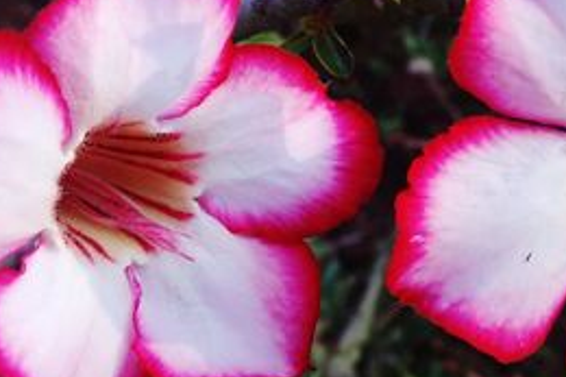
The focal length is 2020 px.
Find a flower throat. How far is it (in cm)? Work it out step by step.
Pixel: (127, 192)
Endpoints: (68, 242), (183, 144)
Size in the image = √((183 - 68)² + (242 - 144)²) = 151 px
Physical size ≈ 1.7 cm
Distance = focal length × physical size / size in the image = 2020 × 1.7 / 151 = 22.7 cm
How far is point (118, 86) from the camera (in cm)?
20.6
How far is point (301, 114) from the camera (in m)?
0.209
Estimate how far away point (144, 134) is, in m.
0.216
